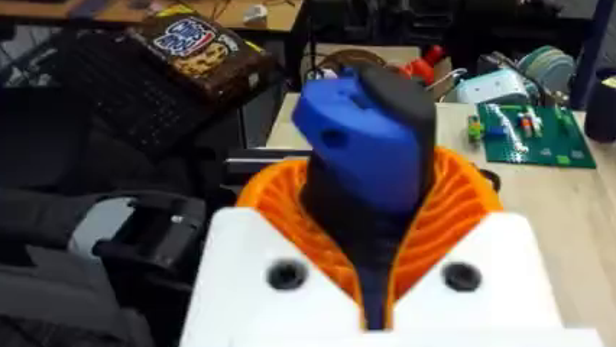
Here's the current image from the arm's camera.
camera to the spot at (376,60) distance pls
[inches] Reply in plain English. Roughly 45.9 inches.
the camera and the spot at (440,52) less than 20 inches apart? No.
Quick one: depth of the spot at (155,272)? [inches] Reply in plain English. Its depth is about 15.1 inches.
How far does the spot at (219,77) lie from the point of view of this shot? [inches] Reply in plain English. That's 34.8 inches.
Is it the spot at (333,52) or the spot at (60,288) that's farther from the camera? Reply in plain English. The spot at (333,52) is farther.
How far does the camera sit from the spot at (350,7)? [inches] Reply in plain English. 105.1 inches, roughly.
